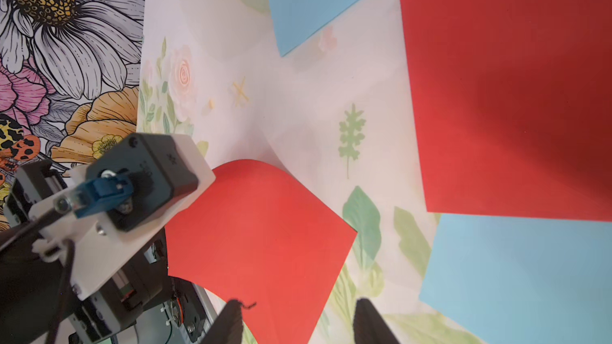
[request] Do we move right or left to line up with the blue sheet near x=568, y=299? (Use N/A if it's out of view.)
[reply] right
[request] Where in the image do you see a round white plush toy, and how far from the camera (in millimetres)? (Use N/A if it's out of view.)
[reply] N/A
